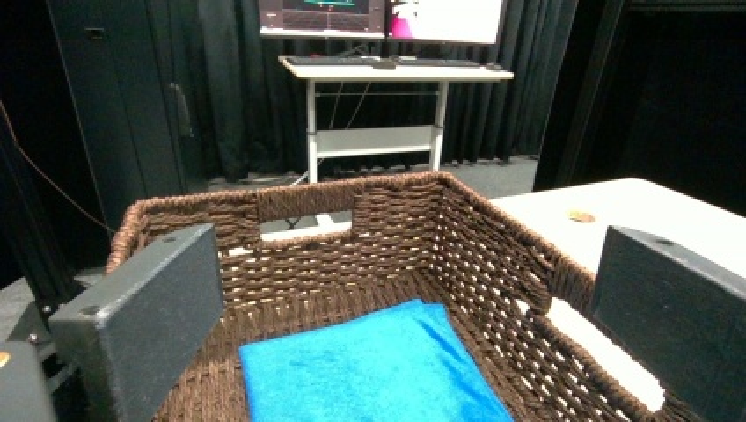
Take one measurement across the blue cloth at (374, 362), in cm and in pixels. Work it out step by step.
Actual size ≈ 16.2 cm
Edge pixels: (243, 365), (470, 360)
Apparent size = √((470 − 243)² + (365 − 360)²) = 227 px
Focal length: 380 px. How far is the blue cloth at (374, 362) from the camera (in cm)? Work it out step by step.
Depth = focal length × actual size ÷ apparent size = 380 × 16.2 ÷ 227 = 27.1 cm
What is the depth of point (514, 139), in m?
2.813
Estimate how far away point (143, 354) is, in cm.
6.3
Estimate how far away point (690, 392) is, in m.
0.070
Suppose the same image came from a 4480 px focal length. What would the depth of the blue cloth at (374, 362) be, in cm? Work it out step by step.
Depth = focal length × actual size ÷ apparent size = 4480 × 16.2 ÷ 227 = 319.7 cm
